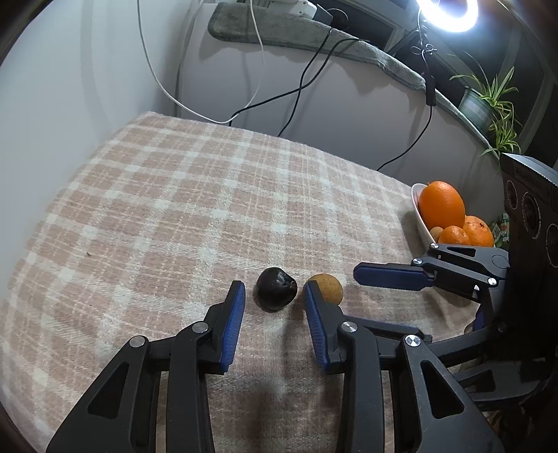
1. Tell me the width of the dark small fruit located at (276, 286) in the real world.
1. 3.6 centimeters
2. 2.4 centimeters
2
2. How far off is the beige checked cloth located at (177, 209) from whoever took this picture?
1. 15.4 centimeters
2. 67.1 centimeters
3. 140.0 centimeters
4. 32.2 centimeters
1
3. Could you estimate how far the dark small fruit located at (276, 286) is from the camera?
1. 12.2 centimeters
2. 8.5 centimeters
1
